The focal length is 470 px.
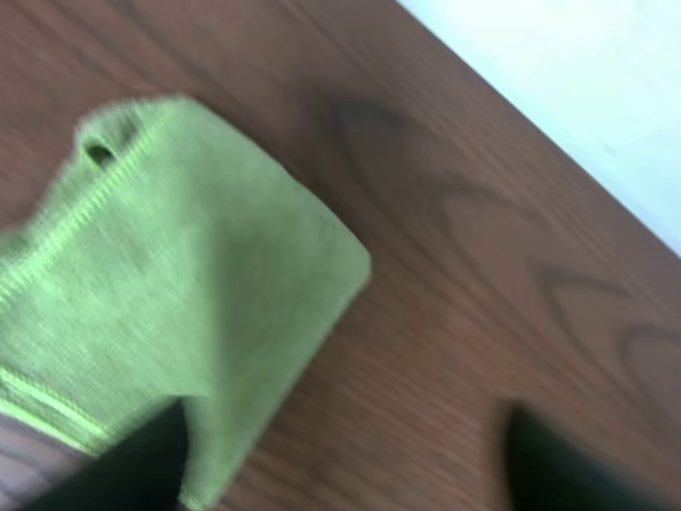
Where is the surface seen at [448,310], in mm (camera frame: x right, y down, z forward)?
(68, 34, 295)

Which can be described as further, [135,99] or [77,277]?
[135,99]

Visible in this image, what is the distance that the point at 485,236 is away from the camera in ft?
1.032

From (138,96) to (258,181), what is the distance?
2.97 inches

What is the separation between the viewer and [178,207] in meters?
0.195

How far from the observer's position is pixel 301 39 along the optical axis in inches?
10.68

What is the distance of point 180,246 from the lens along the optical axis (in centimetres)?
19.4

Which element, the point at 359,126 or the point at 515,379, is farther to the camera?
the point at 515,379

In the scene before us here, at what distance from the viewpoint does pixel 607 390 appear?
35.0 cm

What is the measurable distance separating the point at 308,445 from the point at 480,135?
0.228m

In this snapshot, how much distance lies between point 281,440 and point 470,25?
0.285 meters

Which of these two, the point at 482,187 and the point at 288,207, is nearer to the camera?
the point at 288,207

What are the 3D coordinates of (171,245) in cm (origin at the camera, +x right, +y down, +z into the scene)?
(-6.9, -0.4, 19.2)

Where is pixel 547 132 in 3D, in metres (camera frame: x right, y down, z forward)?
(0.158, -0.094, 0.355)

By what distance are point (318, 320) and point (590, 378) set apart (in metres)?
0.236

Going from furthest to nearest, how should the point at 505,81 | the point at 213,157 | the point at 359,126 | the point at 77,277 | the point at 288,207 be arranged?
the point at 505,81, the point at 359,126, the point at 288,207, the point at 213,157, the point at 77,277

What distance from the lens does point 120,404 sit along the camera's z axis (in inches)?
7.04

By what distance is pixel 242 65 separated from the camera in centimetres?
25.4

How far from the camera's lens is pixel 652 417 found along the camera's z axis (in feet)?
1.214

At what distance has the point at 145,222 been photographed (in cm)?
18.6

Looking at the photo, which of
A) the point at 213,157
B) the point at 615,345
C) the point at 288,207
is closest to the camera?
the point at 213,157

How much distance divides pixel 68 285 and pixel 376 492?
0.192 meters

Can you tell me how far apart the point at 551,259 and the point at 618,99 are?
12.2cm
